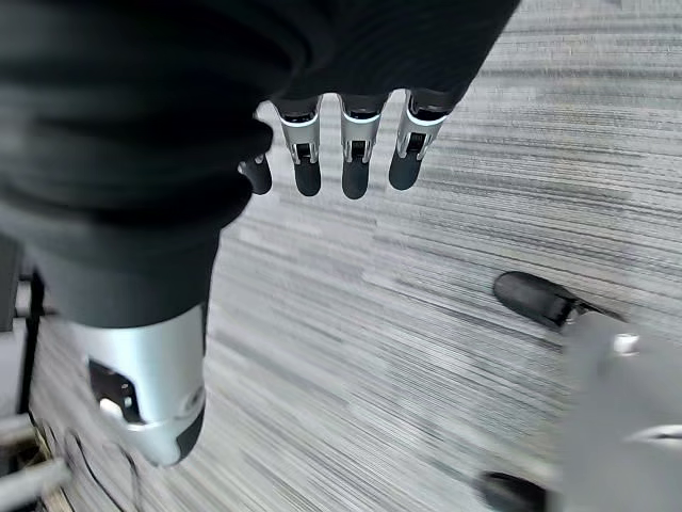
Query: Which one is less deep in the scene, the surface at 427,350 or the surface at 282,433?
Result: The surface at 427,350.
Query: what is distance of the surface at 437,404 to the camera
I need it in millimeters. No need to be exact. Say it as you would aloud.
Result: Six hundred forty-three millimetres.
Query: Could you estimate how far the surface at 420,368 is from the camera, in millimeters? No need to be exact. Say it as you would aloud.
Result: Six hundred sixty-one millimetres.
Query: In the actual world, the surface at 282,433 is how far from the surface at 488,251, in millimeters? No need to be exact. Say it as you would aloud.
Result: Six hundred forty-six millimetres.
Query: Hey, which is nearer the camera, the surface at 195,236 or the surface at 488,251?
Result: The surface at 195,236.
